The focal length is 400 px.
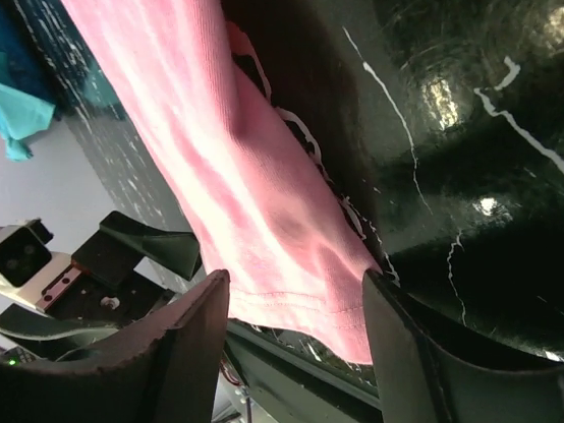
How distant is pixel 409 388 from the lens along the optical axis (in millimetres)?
85

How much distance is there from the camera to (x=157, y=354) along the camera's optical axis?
7.5cm

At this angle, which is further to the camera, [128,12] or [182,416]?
[128,12]

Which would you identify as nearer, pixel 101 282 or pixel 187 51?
pixel 187 51

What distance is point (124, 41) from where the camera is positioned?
7.79 inches

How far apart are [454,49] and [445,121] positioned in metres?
0.016

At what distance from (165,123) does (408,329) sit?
165 millimetres

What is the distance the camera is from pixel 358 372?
208 millimetres

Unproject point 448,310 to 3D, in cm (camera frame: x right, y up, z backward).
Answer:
(5.3, -3.2, -12.3)

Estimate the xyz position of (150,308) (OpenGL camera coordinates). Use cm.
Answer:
(-11.8, -8.7, -35.9)

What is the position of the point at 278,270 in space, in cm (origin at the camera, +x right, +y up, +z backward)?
(-0.2, -2.9, -19.3)

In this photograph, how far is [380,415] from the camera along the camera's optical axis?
0.234m

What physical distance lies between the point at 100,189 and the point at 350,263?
0.787m

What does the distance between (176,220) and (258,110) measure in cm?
27.4

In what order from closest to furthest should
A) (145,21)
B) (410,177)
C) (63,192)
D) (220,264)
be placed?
1. (410,177)
2. (145,21)
3. (220,264)
4. (63,192)

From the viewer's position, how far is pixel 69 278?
1.156 feet

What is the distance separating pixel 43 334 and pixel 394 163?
12.24 inches

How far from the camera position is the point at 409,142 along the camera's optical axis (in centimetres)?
10.3

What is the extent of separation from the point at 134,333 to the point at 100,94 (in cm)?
36.0

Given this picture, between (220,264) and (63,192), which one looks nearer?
(220,264)

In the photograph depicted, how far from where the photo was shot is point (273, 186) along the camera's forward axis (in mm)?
138

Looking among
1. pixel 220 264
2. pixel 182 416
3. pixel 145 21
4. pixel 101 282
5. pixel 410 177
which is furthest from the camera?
pixel 101 282

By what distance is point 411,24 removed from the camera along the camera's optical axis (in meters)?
0.086
